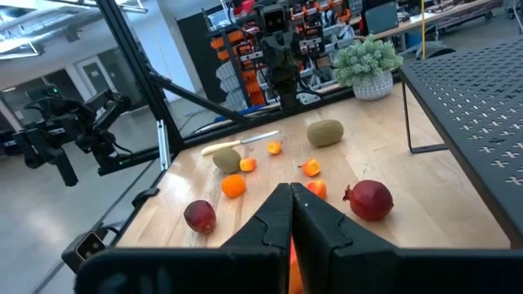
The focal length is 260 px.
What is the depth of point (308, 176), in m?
0.446
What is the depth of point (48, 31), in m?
4.257
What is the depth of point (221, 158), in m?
0.547
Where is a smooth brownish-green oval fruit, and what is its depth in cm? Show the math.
Location: (325, 130)
Opposite edges: (307, 137), (342, 128)
Span in the image = √((342 − 307)² + (137 − 128)²) = 36 px
Physical span ≈ 6.8 cm
Distance from the camera = focal length × physical span ÷ span in the image = 260 × 6.8 ÷ 36 = 49.1 cm
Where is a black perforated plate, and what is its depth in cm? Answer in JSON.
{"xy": [466, 85], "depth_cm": 24.1}
